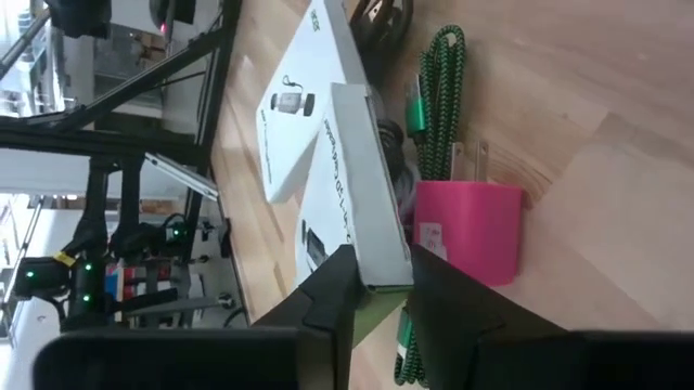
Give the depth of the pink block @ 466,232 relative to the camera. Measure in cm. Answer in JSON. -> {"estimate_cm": 12.6}
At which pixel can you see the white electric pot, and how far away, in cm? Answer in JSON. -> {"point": null, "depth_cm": null}
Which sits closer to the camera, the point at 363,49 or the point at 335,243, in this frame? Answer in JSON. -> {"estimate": "point at 335,243"}
